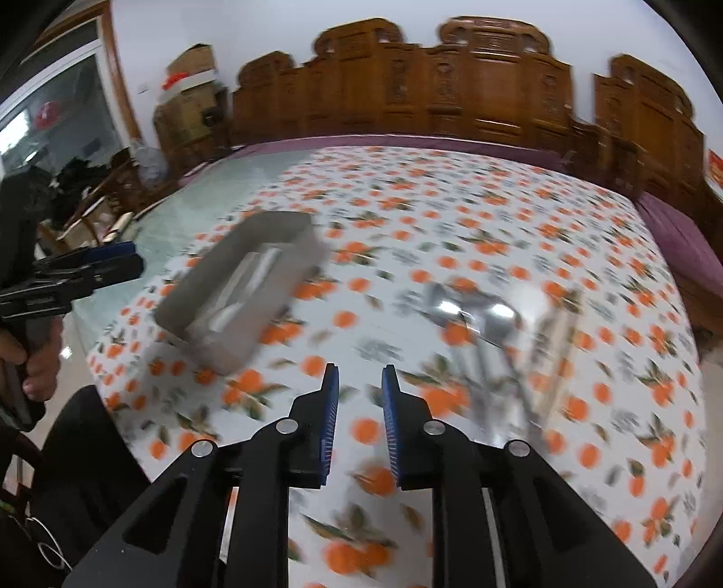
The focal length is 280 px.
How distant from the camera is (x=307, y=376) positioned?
23.7 cm

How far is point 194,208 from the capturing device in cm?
61.6

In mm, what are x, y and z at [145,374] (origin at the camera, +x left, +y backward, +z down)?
(261, -258, 85)

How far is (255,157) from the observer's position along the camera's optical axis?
837mm

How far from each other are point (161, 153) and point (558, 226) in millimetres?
2226

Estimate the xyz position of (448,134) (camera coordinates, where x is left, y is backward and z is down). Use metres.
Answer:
(-0.405, -1.055, -0.783)

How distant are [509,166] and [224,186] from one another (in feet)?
2.452

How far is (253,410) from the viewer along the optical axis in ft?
0.716

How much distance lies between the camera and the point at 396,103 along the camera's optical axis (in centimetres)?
108.5

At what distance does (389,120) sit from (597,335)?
133.7 cm

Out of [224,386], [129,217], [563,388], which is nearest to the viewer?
[563,388]

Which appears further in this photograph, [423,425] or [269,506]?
[423,425]

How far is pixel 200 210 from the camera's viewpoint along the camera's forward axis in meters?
0.588

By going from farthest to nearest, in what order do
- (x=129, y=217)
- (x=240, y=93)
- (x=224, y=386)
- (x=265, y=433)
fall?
(x=240, y=93), (x=129, y=217), (x=224, y=386), (x=265, y=433)

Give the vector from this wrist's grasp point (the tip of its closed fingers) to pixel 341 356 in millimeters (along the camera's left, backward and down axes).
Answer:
(17, -117, 9)

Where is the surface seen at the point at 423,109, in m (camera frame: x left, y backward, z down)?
(-0.300, -1.043, -0.916)

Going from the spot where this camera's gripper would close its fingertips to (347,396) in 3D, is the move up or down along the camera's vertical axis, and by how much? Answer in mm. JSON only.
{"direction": "down", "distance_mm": 38}

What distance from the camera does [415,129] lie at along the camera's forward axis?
1.115 m

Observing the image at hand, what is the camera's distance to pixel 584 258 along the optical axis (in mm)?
281

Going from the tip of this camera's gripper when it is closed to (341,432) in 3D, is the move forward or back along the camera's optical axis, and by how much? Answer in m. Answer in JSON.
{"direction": "forward", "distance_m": 0.069}

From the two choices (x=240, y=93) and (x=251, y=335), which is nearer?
(x=251, y=335)

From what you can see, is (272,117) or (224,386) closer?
(224,386)

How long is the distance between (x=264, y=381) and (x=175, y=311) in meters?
0.152

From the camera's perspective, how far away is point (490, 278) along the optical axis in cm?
28.3

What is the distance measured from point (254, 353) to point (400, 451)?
222mm

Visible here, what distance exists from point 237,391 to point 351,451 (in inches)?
4.77

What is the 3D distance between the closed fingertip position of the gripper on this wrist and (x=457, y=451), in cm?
6.8
